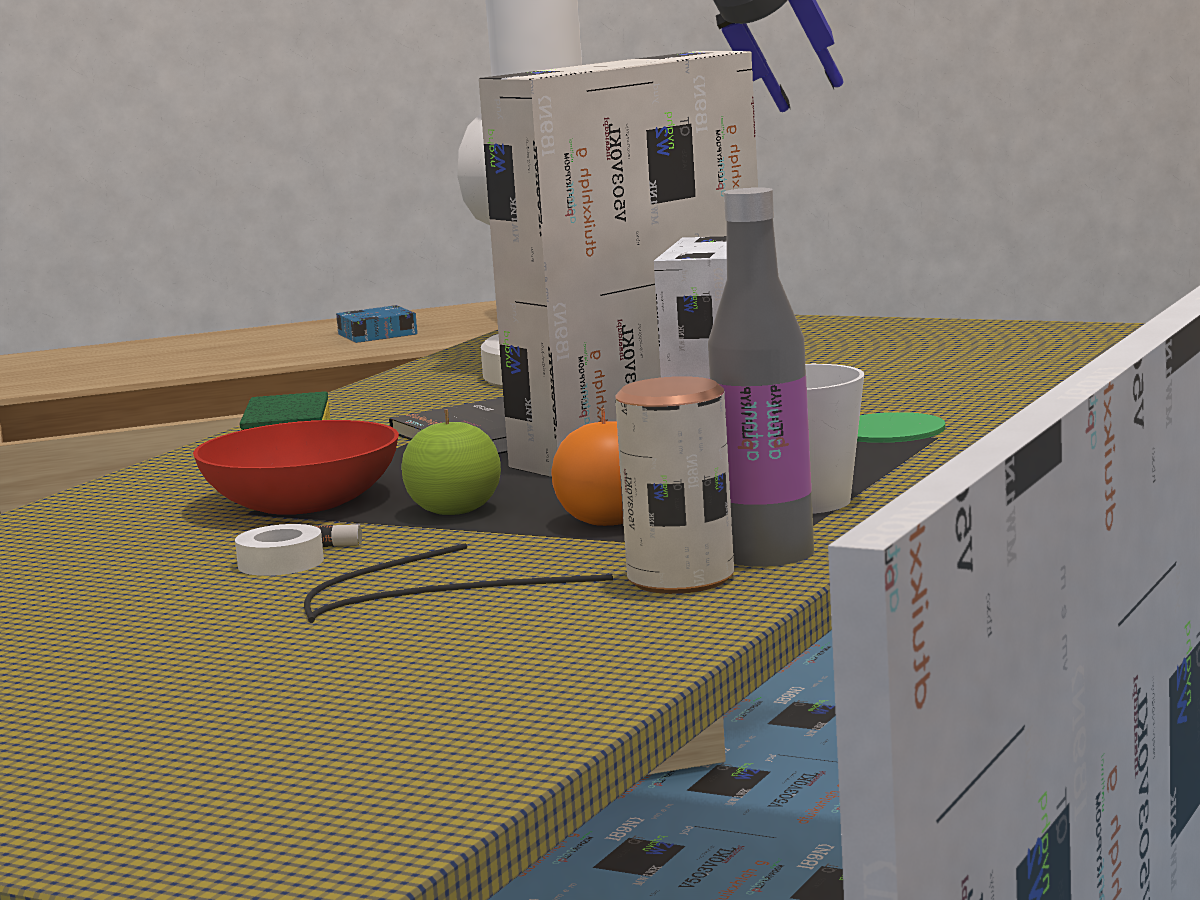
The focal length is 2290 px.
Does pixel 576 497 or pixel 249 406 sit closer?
pixel 576 497

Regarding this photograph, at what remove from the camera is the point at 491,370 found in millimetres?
2027

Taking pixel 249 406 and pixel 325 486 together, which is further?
pixel 249 406

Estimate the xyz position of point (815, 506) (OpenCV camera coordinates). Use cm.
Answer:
(14.5, 3.8, 154.2)

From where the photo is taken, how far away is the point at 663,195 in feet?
5.62

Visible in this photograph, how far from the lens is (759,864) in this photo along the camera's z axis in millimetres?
2564

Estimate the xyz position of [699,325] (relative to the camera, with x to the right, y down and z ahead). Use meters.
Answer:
(0.069, -0.087, 1.600)

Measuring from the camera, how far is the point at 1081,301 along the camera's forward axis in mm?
5000

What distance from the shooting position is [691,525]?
1.37 meters

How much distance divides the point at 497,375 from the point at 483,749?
89.9 cm

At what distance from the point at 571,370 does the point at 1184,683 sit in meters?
0.64

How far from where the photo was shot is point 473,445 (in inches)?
62.14

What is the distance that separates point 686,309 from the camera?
1.60m

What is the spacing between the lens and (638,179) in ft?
5.56

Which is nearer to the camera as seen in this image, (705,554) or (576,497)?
(705,554)

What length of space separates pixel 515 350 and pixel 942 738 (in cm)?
90.4

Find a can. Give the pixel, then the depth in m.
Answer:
(675,484), 1.366 m

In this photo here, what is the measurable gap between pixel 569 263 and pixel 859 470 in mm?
257
